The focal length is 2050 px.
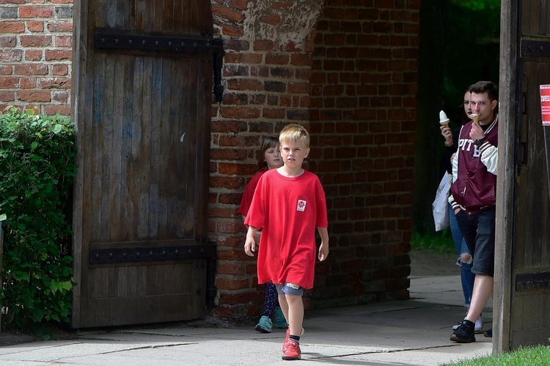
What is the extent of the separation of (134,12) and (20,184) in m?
1.90

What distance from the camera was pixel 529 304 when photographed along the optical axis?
44.2ft

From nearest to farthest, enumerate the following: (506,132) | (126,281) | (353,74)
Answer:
(506,132) → (126,281) → (353,74)

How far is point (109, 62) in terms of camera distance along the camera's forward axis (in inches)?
581

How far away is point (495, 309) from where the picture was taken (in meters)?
13.2

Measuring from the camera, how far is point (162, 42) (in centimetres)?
1516

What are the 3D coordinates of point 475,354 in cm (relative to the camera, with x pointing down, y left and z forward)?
(114, -133, 1367)

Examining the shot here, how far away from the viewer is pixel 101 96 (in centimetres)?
1471

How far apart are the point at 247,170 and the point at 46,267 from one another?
2.26 metres

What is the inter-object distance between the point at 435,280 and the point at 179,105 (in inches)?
394

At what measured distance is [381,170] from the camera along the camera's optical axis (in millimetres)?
19828

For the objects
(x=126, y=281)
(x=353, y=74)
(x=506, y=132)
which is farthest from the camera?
(x=353, y=74)

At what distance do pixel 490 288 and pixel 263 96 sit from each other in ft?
8.54

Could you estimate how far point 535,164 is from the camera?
522 inches

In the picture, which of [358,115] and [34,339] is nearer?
[34,339]

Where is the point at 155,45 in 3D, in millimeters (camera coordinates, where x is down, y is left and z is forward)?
(-1015, 881, 15094)

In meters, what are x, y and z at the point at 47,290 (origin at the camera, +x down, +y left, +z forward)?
(0.74, 1.57, 14.18)

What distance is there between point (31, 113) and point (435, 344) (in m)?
3.31

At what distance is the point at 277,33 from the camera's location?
16.2m

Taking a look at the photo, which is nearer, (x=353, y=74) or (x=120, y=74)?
(x=120, y=74)

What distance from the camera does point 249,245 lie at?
1322cm

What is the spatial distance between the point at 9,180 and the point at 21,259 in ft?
2.17

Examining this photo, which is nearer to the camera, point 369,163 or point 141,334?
point 141,334
